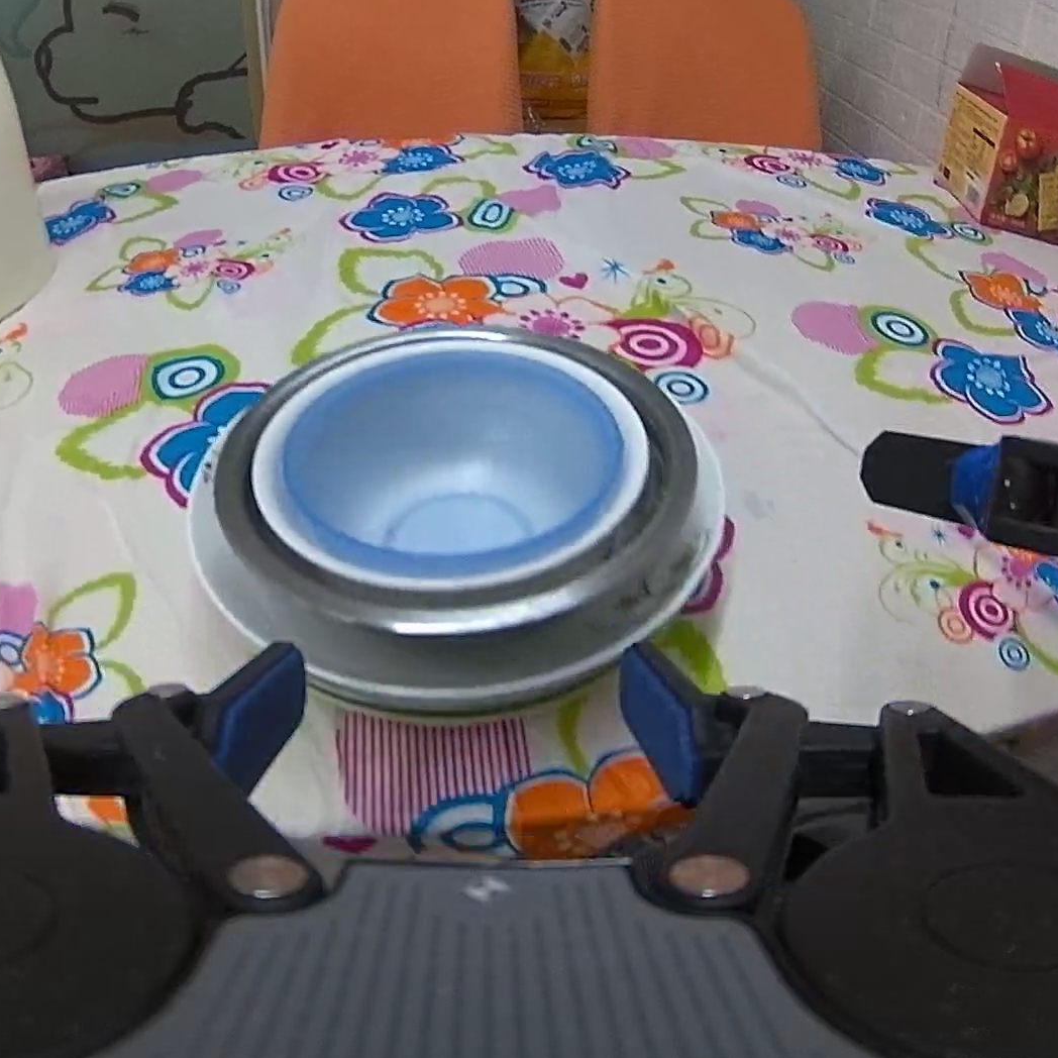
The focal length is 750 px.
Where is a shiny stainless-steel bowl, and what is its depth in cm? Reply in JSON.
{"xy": [646, 538], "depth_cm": 19.8}
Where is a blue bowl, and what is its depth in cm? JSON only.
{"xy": [421, 465], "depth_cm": 26.6}
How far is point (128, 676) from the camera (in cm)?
23.7
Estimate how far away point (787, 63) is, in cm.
98.7
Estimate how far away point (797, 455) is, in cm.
32.9
